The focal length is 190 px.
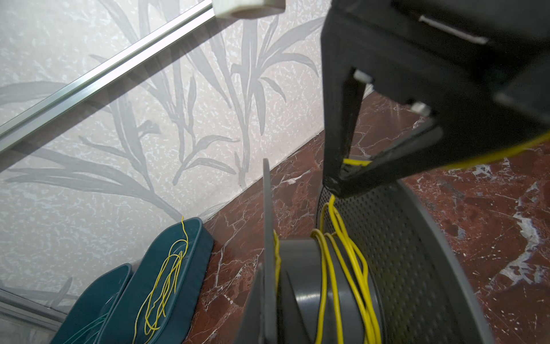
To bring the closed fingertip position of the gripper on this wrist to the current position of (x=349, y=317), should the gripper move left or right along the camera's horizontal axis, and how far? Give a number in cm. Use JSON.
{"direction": "right", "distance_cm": 4.3}

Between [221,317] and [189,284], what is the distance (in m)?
0.08

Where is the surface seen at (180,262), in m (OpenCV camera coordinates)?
(-0.219, 0.200, 0.454)

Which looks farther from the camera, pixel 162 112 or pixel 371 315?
pixel 162 112

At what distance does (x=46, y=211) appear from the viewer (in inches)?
17.38

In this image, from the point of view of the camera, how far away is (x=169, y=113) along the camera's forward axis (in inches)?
18.56

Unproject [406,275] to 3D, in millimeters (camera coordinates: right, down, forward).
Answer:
(62, 46, 90)

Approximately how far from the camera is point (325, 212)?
193 mm

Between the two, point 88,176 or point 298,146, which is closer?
point 88,176

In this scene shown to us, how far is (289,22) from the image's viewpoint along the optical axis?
0.51 meters

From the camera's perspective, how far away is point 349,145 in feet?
0.34

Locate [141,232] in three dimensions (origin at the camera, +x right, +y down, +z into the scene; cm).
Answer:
(-37.4, 16.0, 54.3)

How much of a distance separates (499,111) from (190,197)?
0.60 meters

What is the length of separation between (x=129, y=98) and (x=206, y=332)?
1.542 ft

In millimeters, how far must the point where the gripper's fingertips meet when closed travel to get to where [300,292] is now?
31

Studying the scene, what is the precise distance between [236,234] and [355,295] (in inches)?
14.95

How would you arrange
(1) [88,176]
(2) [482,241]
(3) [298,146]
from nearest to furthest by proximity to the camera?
(2) [482,241] < (1) [88,176] < (3) [298,146]

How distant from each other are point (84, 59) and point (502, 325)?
72.1 cm

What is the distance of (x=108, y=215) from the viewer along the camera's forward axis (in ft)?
1.63

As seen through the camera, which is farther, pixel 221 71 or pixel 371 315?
pixel 221 71

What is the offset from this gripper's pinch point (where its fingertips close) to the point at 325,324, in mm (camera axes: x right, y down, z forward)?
(29, 29, 14)

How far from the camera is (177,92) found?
46.2cm

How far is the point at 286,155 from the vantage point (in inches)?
24.99

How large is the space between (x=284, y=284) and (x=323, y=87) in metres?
0.08

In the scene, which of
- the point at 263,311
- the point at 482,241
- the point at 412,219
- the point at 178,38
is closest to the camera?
the point at 263,311

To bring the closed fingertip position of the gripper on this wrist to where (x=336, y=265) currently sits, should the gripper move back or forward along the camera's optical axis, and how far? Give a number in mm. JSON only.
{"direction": "forward", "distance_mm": 29}

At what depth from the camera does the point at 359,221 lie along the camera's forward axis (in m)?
0.13
